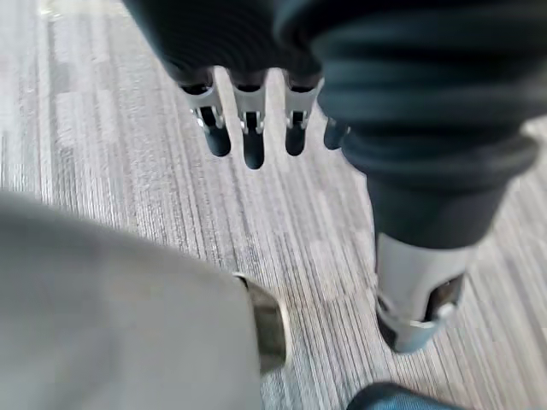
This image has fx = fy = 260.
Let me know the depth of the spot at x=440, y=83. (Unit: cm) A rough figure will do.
4cm
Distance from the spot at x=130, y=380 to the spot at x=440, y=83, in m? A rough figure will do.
0.13m
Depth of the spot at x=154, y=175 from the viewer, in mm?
441mm
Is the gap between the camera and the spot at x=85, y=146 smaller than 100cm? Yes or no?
yes
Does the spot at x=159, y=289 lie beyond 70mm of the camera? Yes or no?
yes
